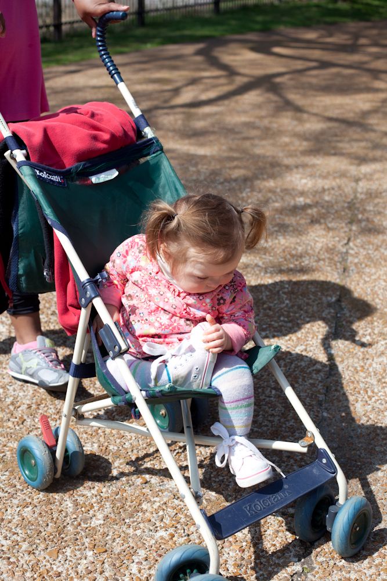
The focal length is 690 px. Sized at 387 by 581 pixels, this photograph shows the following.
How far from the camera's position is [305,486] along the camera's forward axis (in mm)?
2109

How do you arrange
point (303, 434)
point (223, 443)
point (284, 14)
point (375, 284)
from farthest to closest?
point (284, 14), point (375, 284), point (303, 434), point (223, 443)

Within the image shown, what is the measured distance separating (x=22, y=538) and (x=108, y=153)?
1.43m

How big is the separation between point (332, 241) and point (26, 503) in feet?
8.57

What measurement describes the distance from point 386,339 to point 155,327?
1.48m

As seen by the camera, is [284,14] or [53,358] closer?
[53,358]

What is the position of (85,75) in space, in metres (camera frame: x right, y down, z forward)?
(-1.23, -2.43, 7.88)

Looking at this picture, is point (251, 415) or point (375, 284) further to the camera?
point (375, 284)

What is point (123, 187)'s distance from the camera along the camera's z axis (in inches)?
108

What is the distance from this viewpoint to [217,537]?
193cm

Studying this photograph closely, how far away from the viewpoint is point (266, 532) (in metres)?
2.29

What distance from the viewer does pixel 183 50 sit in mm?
9281

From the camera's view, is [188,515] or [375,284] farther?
[375,284]

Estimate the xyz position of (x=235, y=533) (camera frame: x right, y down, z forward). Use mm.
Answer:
(117, 678, 1943)

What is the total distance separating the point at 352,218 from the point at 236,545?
2854 mm

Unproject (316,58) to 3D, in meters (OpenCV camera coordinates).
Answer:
(1.60, -3.01, 9.03)

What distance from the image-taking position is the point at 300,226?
4496mm

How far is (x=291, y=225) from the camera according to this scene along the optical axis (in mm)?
4504

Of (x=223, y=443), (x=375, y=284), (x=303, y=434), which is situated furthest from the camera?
(x=375, y=284)

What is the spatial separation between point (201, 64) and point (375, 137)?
307cm

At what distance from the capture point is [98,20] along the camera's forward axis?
2.80 m

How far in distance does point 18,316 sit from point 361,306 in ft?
5.80

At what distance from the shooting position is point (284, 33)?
1059 cm
